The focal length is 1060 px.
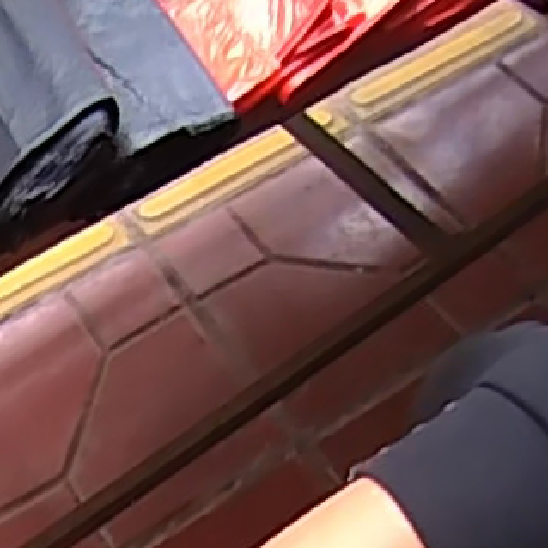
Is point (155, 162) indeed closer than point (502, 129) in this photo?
Yes

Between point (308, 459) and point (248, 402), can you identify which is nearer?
point (248, 402)

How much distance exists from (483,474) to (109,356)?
783 mm

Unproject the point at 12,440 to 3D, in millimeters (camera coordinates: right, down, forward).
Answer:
(-269, 171, 1097)

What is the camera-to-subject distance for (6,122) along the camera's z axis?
1.575 feet

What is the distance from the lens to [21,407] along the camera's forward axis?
1.117m

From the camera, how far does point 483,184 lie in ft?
4.501

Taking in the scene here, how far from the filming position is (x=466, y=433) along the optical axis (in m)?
0.420

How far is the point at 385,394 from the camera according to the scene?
1.085 m

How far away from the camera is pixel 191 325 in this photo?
45.64 inches

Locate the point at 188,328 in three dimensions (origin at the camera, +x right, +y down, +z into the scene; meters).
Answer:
(-0.093, 0.059, 1.157)

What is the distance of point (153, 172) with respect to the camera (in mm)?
513

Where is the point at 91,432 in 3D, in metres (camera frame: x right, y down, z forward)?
(-0.186, 0.161, 1.090)

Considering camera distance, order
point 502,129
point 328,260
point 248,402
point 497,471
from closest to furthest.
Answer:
1. point 497,471
2. point 248,402
3. point 328,260
4. point 502,129

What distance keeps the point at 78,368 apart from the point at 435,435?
30.00 inches

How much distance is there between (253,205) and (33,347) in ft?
0.993

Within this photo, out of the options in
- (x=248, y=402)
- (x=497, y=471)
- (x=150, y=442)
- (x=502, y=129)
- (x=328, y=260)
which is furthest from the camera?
(x=502, y=129)

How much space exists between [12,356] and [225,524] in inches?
11.57

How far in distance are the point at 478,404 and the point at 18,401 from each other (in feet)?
2.543

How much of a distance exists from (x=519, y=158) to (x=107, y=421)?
650 millimetres

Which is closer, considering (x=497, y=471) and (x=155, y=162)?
(x=497, y=471)

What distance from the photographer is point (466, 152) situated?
135.7cm

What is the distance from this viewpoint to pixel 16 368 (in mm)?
1132
